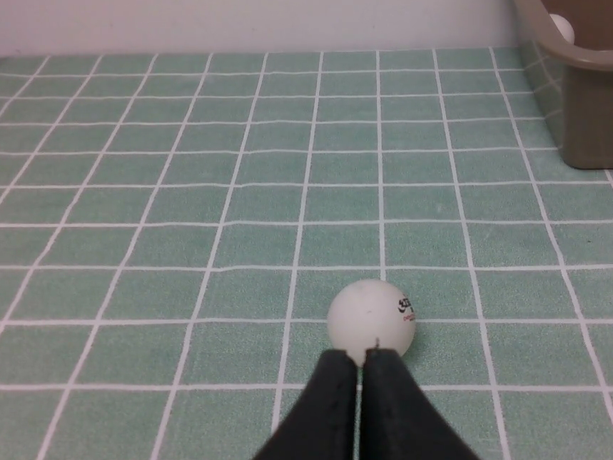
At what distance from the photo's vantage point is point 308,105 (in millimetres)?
469

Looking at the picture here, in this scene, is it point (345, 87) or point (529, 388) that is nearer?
point (529, 388)

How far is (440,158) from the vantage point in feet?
1.331

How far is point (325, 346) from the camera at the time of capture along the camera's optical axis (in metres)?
0.293

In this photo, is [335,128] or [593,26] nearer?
[335,128]

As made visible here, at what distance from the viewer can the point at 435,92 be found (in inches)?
18.63

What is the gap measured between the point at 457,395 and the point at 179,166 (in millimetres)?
236

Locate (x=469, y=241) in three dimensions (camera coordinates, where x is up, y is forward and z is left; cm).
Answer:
(-0.6, 34.2, -8.7)

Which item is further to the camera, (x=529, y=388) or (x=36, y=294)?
(x=36, y=294)

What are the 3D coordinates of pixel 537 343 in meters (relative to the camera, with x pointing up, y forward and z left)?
(-0.051, 0.285, -0.104)

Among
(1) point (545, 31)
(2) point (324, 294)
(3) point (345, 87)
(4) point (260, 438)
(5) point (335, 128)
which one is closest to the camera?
(4) point (260, 438)

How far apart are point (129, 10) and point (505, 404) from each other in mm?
430

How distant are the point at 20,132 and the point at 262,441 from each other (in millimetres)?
311

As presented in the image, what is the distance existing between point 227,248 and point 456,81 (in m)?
0.240

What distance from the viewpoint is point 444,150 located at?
0.413 meters

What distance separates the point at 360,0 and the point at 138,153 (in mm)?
219

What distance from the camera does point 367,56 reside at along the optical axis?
1.731ft

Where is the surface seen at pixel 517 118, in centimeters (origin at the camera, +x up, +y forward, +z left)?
(7.7, 43.7, -14.5)

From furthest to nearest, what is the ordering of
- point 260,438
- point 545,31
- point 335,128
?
point 335,128
point 545,31
point 260,438

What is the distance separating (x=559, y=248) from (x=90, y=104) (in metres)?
0.345

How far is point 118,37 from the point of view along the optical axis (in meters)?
0.548

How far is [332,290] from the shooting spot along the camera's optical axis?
1.052 feet

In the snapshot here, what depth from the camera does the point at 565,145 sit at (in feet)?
1.227
